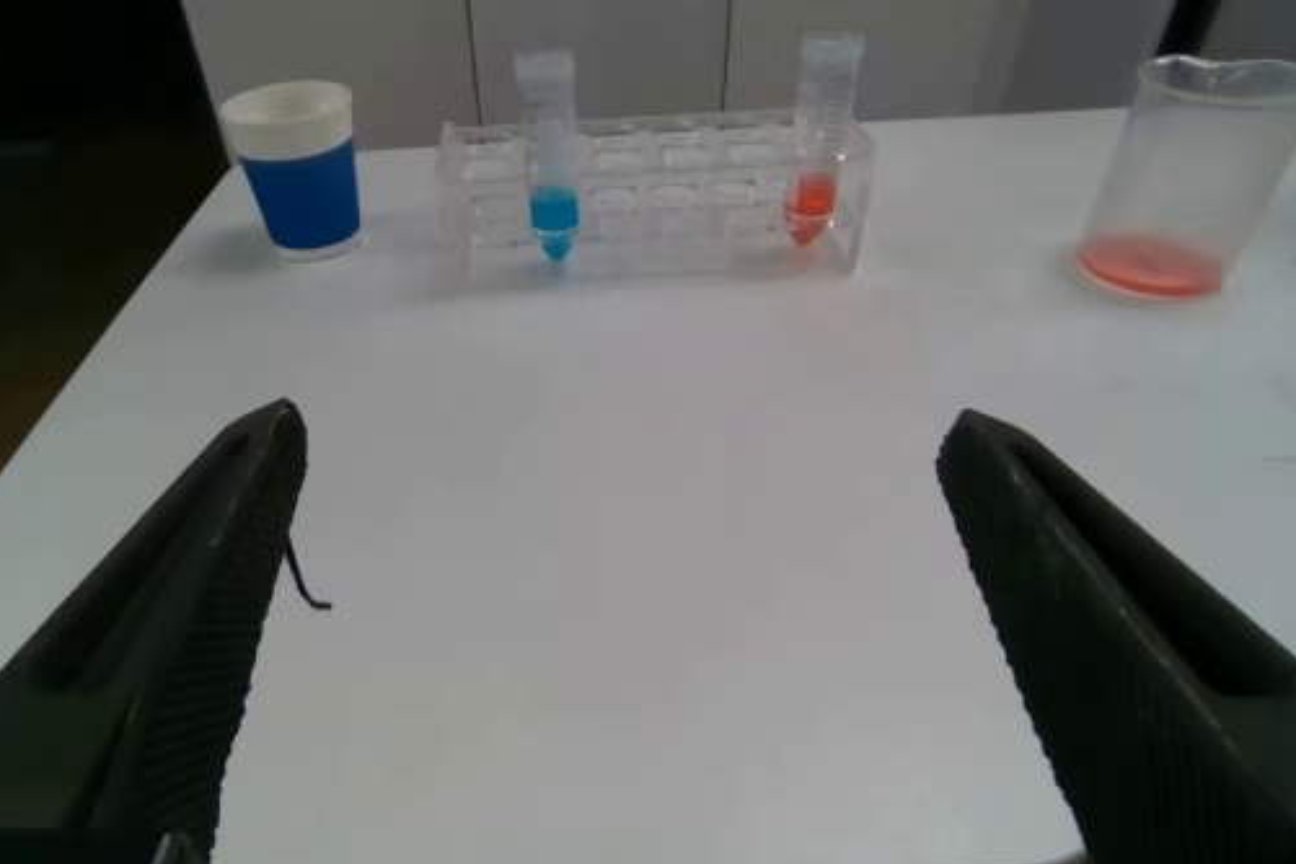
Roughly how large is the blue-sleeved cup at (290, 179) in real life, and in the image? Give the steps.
Actual size ≈ 10.6 cm
Opposite edges: (284, 85), (296, 257)
Size in the image = √((296 - 284)² + (257 - 85)²) = 172 px
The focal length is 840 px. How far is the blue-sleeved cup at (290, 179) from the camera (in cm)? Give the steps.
Distance from the camera = focal length × actual size / size in the image = 840 × 10.6 / 172 = 51.8 cm
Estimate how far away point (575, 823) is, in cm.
25.3
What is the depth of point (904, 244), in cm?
51.0
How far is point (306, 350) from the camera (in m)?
0.46
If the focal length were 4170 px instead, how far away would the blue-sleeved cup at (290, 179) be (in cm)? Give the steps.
Distance from the camera = focal length × actual size / size in the image = 4170 × 10.6 / 172 = 257.0 cm
